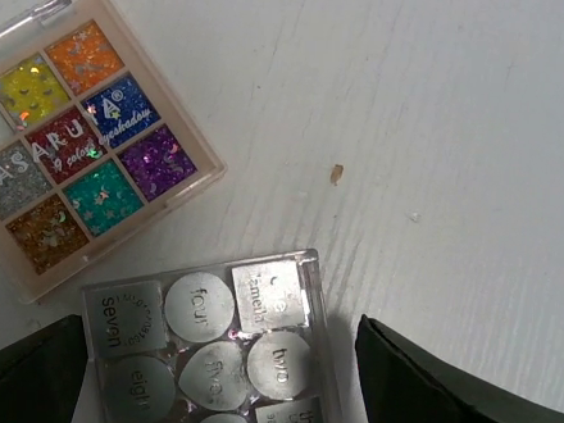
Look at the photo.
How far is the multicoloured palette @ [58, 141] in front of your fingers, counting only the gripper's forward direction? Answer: 4.1 cm
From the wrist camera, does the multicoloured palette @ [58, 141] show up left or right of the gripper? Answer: left
